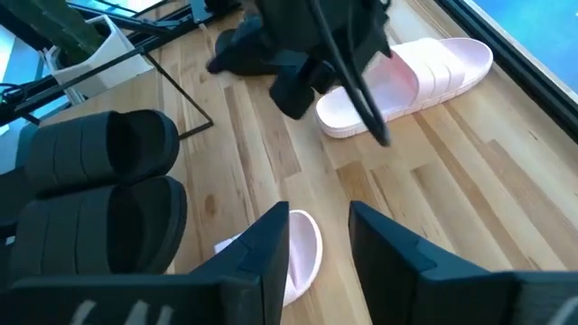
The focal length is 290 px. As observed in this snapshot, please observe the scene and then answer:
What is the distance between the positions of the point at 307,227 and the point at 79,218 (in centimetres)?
25.4

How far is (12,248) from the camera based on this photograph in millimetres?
241

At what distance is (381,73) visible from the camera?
44.6 centimetres

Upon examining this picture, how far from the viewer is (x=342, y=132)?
42.1 cm

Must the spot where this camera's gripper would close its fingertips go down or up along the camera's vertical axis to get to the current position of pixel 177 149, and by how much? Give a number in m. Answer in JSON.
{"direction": "up", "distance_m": 0.033}

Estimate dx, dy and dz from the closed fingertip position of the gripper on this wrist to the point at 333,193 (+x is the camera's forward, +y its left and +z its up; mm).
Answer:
(301, -43, -24)

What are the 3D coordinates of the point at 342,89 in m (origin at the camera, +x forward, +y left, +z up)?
(0.455, -0.074, 0.114)

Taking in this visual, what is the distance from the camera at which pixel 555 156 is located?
1.153 feet

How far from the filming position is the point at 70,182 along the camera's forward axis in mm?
274

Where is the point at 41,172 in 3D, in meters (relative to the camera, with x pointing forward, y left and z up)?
(0.274, 0.240, -0.009)

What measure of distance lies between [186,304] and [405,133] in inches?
16.72

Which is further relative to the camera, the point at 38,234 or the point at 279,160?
the point at 279,160

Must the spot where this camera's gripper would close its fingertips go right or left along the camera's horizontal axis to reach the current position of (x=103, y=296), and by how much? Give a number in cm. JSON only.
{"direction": "left", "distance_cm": 3.4}

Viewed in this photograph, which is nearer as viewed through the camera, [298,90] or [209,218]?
[298,90]

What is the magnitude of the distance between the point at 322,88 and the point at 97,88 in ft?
1.524

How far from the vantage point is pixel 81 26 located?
495 millimetres

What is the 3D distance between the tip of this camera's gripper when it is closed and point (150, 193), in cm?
22.9

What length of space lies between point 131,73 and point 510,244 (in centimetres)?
66.7

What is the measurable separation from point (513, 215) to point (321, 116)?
0.270 metres

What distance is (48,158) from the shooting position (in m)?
0.279

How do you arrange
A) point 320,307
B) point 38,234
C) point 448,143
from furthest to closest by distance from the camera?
point 448,143 → point 320,307 → point 38,234

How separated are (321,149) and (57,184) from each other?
0.320 m

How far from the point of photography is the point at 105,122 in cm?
30.4

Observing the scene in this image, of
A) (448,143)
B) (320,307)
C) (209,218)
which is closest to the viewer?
(320,307)

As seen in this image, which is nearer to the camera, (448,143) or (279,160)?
(448,143)

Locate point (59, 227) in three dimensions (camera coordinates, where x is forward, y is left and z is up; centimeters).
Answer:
(24.6, 20.1, -5.5)

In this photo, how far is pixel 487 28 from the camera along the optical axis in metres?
0.438
